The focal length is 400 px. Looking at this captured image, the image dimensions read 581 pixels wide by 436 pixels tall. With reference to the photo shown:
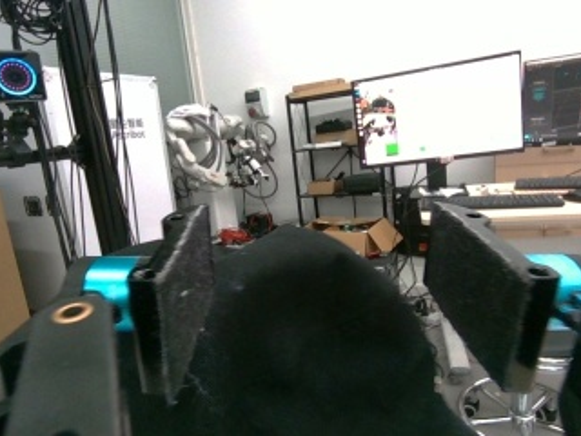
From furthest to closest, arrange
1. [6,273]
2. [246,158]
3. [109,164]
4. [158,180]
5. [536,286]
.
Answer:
[246,158] > [158,180] > [6,273] > [109,164] > [536,286]

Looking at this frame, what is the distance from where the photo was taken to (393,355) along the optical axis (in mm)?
178

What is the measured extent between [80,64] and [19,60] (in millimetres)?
214

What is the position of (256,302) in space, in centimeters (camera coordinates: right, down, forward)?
(-1.4, 3.5, 16.4)

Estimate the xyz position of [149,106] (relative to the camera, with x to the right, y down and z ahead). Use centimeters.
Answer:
(-73.8, -58.5, 204.0)

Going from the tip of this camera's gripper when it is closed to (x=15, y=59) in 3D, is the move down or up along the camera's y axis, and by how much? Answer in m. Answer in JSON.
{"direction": "up", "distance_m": 0.407}

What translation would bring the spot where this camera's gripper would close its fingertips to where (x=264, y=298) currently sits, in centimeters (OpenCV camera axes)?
(-1.7, 2.5, 5.3)

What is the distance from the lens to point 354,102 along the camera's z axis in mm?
1621

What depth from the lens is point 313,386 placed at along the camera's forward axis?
0.167m

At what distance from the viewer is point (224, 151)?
9.572 ft

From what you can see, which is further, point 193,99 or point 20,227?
point 193,99

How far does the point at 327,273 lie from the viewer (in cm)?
17.5

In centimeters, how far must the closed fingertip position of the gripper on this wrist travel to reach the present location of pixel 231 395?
8.4

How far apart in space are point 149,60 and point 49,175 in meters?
2.262

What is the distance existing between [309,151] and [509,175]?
57.74 inches

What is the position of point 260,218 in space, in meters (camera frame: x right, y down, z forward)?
(-0.241, 0.007, 3.155)

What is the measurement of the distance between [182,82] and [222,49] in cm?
44.8

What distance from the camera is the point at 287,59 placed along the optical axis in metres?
3.033

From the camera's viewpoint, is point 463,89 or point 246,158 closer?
point 463,89

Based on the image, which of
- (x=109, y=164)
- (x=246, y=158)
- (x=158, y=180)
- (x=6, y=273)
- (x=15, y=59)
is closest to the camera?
(x=15, y=59)

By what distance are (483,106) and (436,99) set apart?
0.567 feet

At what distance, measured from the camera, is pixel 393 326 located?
0.180 meters

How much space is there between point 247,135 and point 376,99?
170.6 cm

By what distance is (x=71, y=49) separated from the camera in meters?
1.144

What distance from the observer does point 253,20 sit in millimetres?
3089

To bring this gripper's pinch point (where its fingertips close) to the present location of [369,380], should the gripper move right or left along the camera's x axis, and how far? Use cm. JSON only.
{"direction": "right", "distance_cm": 2.9}

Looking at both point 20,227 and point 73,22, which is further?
point 20,227
